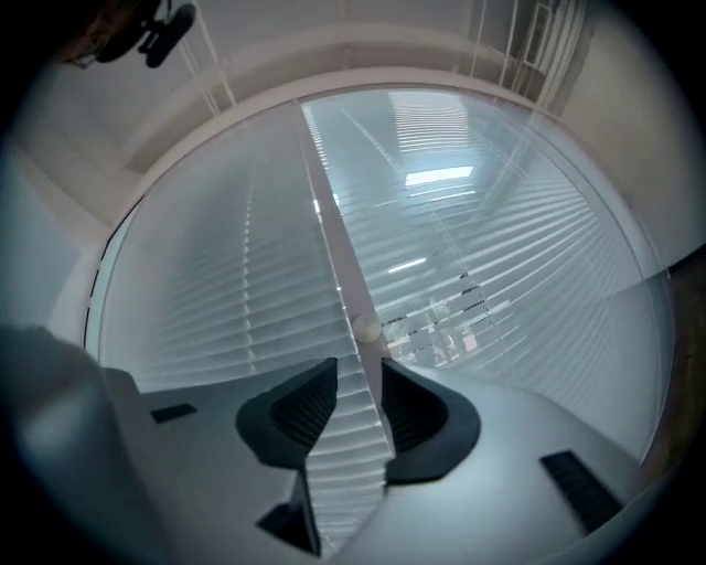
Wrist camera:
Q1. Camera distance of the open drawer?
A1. No open drawer in view, so I can't say.

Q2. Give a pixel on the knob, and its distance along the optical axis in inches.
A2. (366, 328), 6.7 inches

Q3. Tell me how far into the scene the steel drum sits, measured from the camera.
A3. I'd need a view that shows the steel drum, and this one doesn't.

